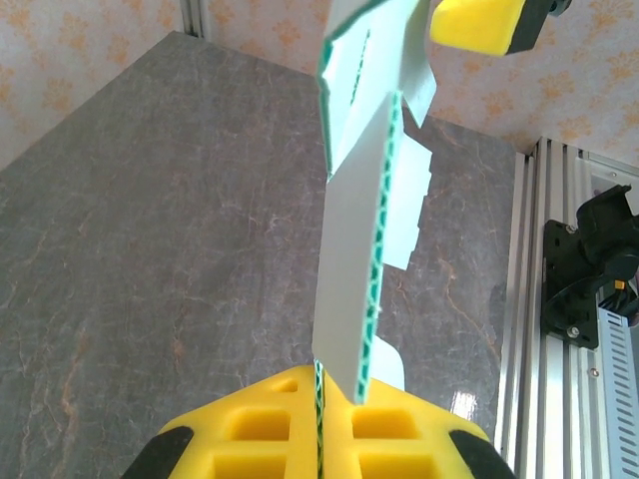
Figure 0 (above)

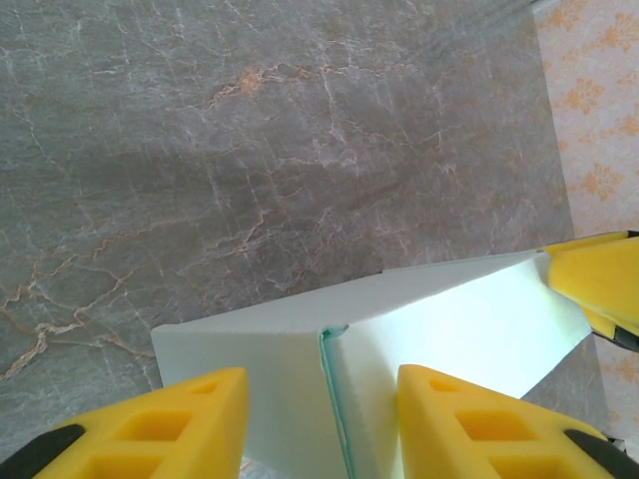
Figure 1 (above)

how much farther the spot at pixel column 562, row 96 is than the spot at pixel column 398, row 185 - 35.0 cm.
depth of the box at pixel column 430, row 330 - 10.9 cm.
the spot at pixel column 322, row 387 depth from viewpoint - 8.5 cm.
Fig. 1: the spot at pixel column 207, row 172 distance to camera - 18.7 cm.
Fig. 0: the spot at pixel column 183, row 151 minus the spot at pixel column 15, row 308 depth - 16.7 cm.
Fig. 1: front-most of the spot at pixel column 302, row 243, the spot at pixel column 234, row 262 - The spot at pixel column 234, row 262.
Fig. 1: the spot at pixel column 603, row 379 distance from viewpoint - 59.9 cm.
